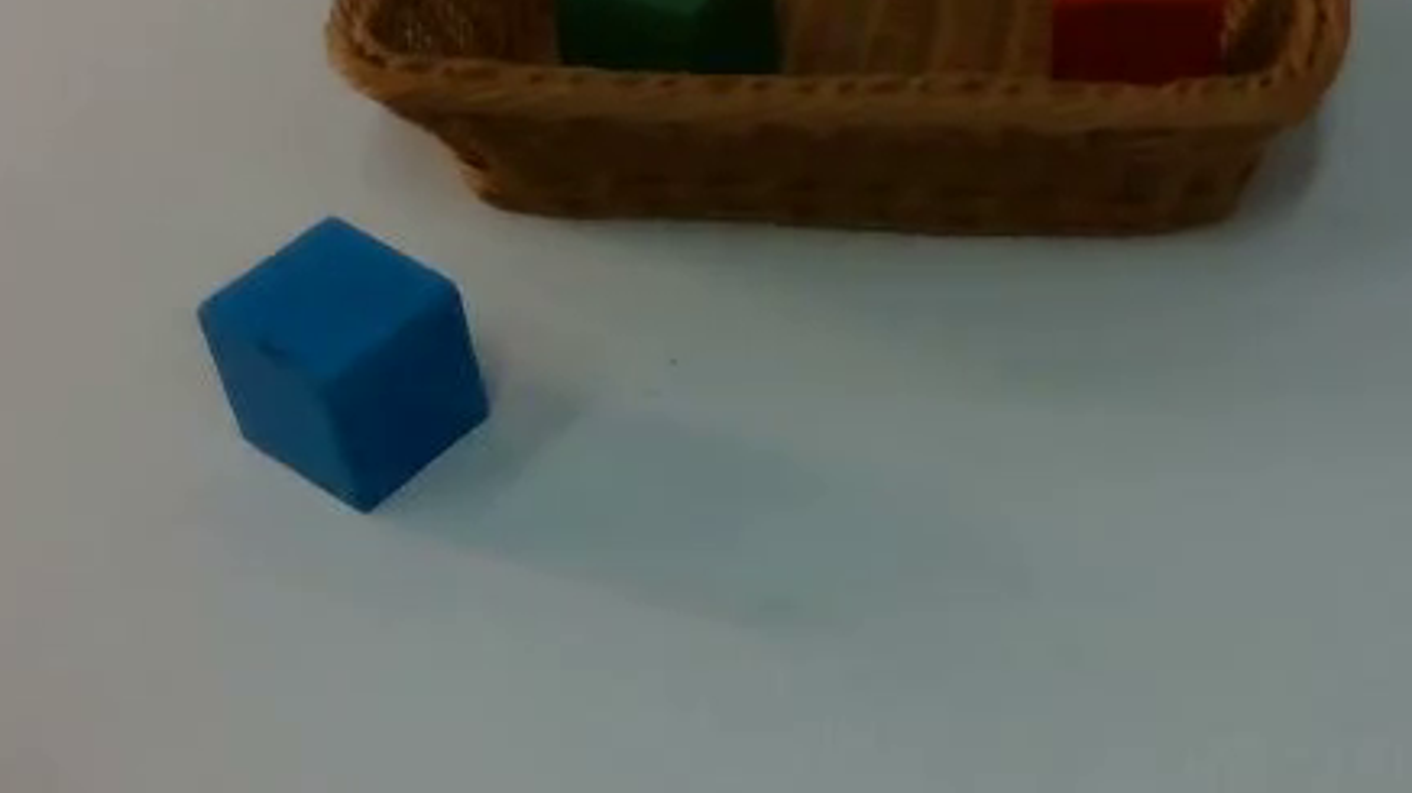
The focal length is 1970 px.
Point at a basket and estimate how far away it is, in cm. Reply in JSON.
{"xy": [914, 114], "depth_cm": 54.4}
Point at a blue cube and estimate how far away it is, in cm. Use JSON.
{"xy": [338, 341], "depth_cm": 51.3}
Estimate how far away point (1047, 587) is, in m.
0.512
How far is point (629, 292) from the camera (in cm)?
59.6
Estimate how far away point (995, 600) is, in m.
0.510
